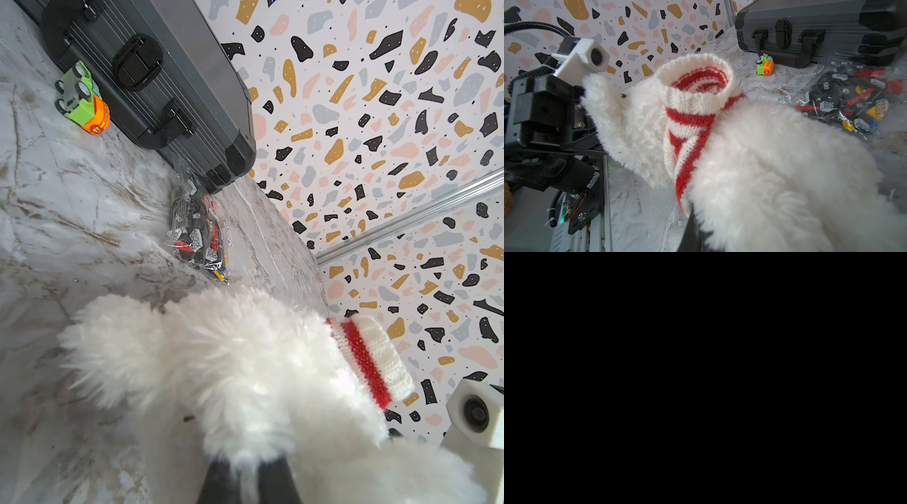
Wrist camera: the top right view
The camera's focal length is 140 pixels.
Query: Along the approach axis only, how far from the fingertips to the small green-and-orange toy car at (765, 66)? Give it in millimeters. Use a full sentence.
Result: Projected onto the approach axis, the distance from the fingertips to the small green-and-orange toy car at (765, 66) comes to 277 mm.
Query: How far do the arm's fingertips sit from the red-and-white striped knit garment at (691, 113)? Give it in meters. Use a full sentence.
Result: The red-and-white striped knit garment at (691, 113) sits 0.062 m from the gripper's fingertips.
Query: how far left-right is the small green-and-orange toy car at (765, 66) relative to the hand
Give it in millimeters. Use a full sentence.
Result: The off-center distance of the small green-and-orange toy car at (765, 66) from the gripper centerline is 147 mm right.
